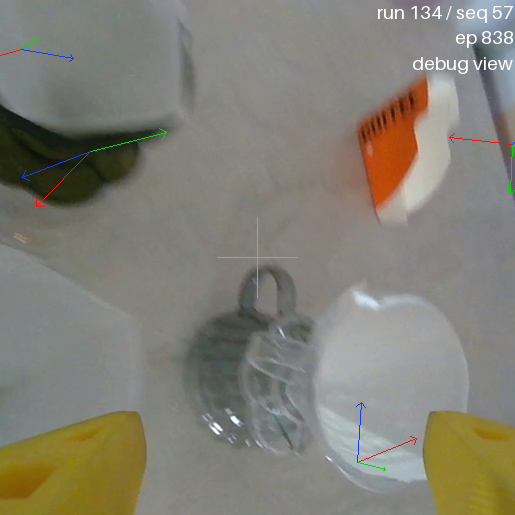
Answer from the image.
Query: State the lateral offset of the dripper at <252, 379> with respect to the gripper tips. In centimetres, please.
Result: 1.8 centimeters to the left.
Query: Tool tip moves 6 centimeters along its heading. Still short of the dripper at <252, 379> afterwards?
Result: Yes.
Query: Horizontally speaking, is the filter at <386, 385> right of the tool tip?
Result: Yes.
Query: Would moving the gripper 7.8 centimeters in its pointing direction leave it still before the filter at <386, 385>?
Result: Yes.
